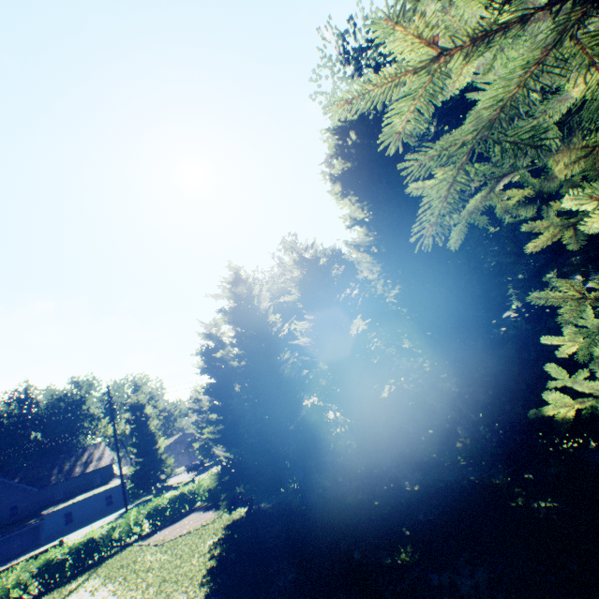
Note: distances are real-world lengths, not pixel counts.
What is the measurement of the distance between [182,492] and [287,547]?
1802 cm

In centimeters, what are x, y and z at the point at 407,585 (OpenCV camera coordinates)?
(257, 681, 712)

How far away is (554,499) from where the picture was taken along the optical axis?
26.8 ft

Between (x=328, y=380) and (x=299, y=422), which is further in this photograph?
(x=299, y=422)

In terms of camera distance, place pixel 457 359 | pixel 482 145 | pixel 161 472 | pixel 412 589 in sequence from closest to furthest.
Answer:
pixel 482 145, pixel 412 589, pixel 457 359, pixel 161 472

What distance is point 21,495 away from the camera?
43387 millimetres

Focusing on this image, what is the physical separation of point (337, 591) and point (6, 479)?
191ft

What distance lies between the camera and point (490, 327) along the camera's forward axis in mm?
10322

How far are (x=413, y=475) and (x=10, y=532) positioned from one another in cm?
5282

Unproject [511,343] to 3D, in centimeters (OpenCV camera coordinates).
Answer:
(610, 127, 862)

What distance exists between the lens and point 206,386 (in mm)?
18374

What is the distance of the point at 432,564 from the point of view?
748cm

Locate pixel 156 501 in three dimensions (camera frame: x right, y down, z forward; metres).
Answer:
(-11.38, 16.01, 23.80)

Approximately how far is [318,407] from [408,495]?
6105 mm

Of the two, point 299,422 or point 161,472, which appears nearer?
point 299,422

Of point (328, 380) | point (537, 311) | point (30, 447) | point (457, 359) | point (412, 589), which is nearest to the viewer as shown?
point (412, 589)

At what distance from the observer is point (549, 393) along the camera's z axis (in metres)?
4.22

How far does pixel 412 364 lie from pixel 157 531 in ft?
75.7

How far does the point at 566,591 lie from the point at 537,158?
8029 millimetres

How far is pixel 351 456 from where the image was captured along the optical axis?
11.8 m

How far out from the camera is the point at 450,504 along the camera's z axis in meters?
9.95

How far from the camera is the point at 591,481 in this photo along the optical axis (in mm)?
7439

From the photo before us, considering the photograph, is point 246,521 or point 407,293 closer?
point 407,293
